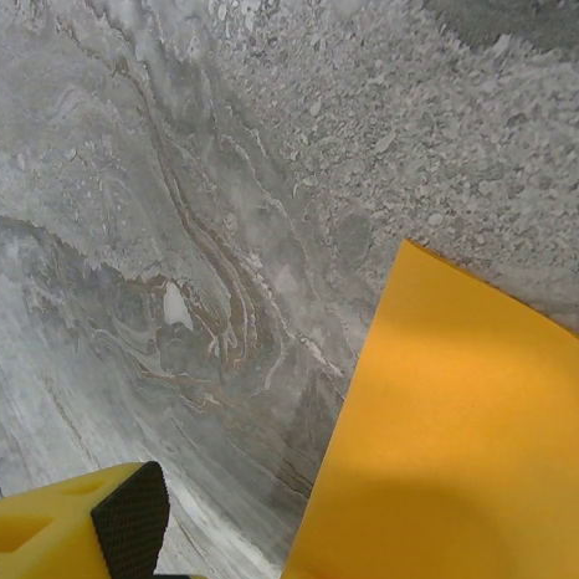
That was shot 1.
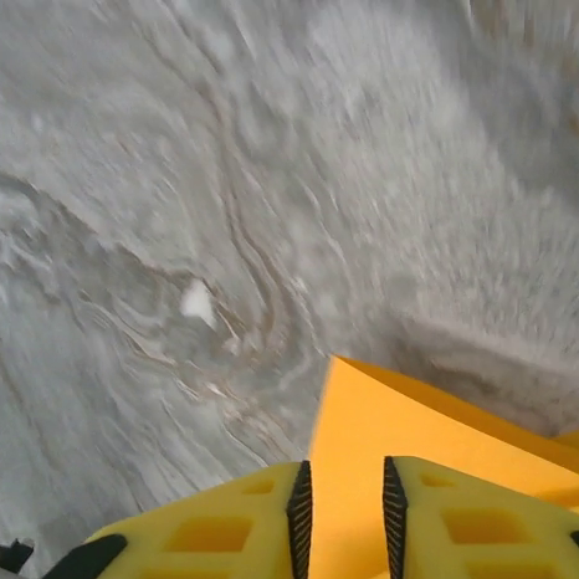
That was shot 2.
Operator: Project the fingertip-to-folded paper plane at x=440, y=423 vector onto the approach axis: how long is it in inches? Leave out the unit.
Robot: 1.2
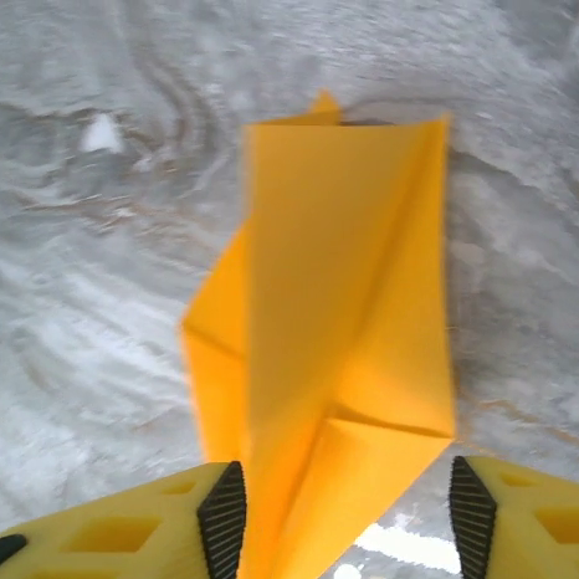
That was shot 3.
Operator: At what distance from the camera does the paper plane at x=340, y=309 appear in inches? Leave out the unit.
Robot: 6.1
